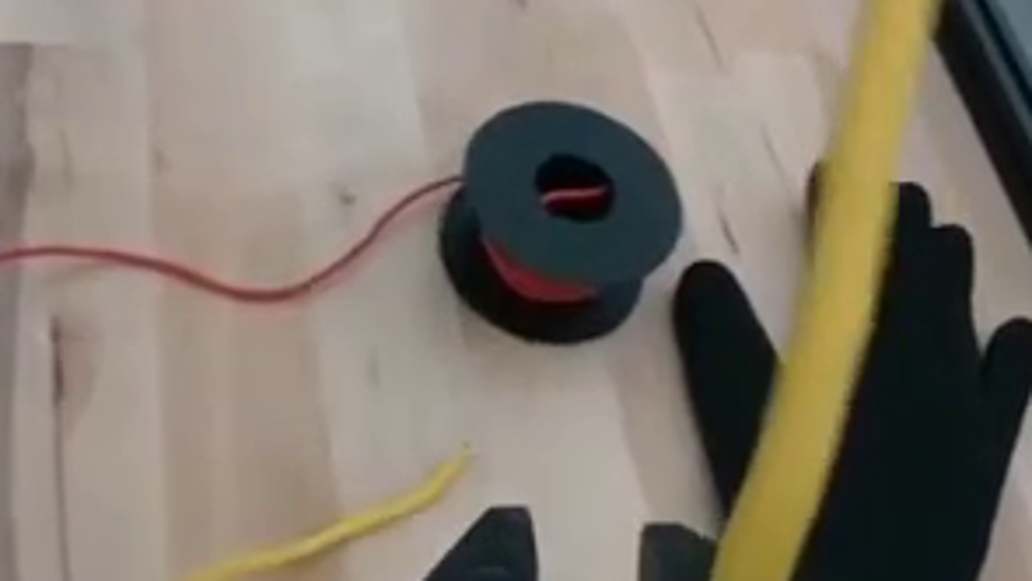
Would the black glove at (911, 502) be cut away before the middle if you cropped the photo bit by bit from its right side?

yes

If the arm reached for the image centre instead of the black glove, which way would it need to shift to reach the black glove, left or right?

right

